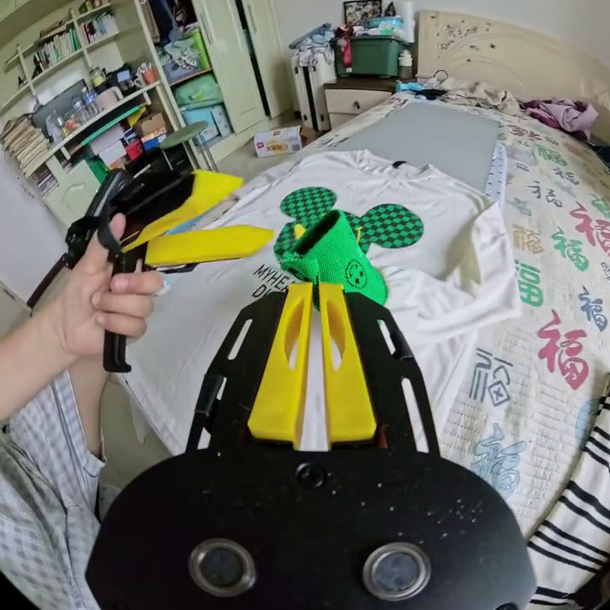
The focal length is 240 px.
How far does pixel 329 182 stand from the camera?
0.562 metres

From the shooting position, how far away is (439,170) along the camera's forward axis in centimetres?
52.4

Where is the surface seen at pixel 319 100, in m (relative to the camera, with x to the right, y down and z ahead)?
(0.102, -1.635, 1.527)

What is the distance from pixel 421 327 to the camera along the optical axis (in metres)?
0.297

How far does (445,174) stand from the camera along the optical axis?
524 mm

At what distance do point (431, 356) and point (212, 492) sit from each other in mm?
309

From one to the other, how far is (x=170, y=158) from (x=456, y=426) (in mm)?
2336

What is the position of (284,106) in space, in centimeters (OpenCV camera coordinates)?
(-25.3, -219.4, 215.1)

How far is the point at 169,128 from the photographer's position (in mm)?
1546

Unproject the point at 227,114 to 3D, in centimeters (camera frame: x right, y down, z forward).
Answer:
(-77.3, -180.6, 182.6)

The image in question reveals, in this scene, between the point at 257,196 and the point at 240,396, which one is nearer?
the point at 240,396

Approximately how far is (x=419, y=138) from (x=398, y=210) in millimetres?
477

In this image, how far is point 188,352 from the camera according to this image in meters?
0.354

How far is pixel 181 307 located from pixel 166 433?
207 millimetres

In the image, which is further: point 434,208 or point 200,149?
point 200,149

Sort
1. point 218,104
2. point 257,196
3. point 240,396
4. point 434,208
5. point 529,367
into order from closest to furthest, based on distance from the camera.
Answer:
point 240,396
point 529,367
point 434,208
point 257,196
point 218,104

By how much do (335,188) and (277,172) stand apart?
0.244 meters

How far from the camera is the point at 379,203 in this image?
486 millimetres

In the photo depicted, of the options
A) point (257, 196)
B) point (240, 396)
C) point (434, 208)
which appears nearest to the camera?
point (240, 396)

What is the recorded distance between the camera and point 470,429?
0.820 feet

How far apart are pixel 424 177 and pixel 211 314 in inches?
22.92

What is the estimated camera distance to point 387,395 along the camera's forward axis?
68 mm

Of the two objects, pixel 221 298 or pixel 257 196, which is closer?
pixel 221 298
